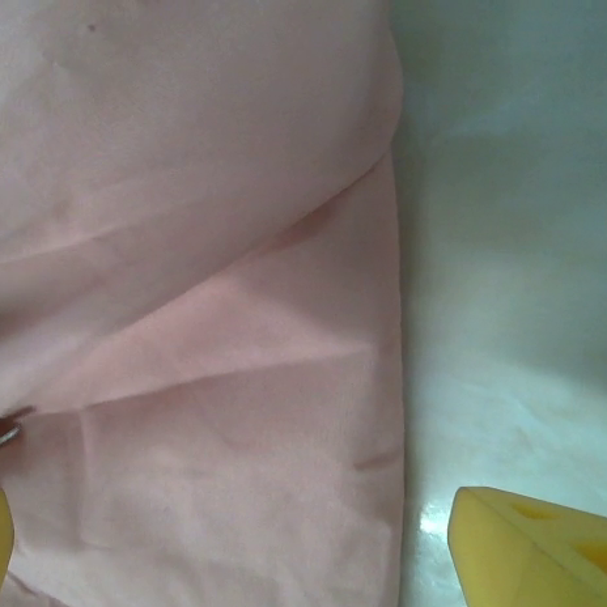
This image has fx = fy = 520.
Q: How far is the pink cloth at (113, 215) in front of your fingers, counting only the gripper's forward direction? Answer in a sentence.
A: The along-axis distance from the fingertips to the pink cloth works out to 6.8 centimetres.
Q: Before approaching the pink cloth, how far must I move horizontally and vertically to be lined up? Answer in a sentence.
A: The in-plane displacement between the gripper axis and the pink cloth amounts to 3.1 centimetres to the left and 3.8 centimetres up.
